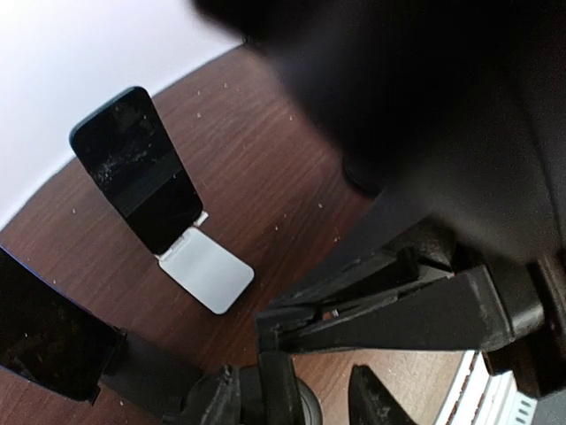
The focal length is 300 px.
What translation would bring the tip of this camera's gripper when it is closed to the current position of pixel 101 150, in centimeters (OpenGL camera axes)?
(-13.7, 10.4, -8.7)

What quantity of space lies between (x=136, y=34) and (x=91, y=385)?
24.44 inches

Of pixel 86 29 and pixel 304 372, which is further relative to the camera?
pixel 86 29

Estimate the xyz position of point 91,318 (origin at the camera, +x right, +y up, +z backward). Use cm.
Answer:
(-14.9, -7.2, -18.1)

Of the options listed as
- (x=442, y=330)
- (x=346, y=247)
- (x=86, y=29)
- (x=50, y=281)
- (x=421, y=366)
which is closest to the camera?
(x=442, y=330)

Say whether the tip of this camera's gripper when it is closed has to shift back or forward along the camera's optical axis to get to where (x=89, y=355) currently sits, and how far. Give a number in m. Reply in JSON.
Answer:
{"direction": "forward", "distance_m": 0.083}

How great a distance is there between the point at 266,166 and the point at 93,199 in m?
0.285

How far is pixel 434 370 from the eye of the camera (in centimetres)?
27.0

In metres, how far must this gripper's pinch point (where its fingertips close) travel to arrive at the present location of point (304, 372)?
0.208

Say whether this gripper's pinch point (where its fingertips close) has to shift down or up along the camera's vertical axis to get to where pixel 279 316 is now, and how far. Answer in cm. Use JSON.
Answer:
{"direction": "up", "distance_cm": 2.0}

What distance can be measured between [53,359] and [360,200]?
38.4 centimetres

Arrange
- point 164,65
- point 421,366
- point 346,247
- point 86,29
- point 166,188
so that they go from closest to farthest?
point 346,247, point 166,188, point 421,366, point 86,29, point 164,65

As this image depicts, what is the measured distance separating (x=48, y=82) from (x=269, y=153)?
43.6 cm

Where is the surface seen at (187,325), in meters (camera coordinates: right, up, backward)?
(-0.113, -0.114, -0.302)

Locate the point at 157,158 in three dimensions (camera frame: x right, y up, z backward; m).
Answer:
(-0.109, 0.052, -0.224)

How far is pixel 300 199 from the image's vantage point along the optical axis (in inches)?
15.71

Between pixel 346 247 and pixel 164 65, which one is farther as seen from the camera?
pixel 164 65

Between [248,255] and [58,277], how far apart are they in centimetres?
28.1

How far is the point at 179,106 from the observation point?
535mm

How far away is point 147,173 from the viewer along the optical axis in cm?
22.2

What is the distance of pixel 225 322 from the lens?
12.00 inches

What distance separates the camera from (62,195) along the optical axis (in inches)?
16.23

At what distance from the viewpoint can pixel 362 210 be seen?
39.0 cm

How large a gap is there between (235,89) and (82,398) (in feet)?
1.874

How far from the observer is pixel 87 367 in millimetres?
173

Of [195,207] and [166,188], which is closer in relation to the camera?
[166,188]

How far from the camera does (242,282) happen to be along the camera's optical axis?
1.070ft
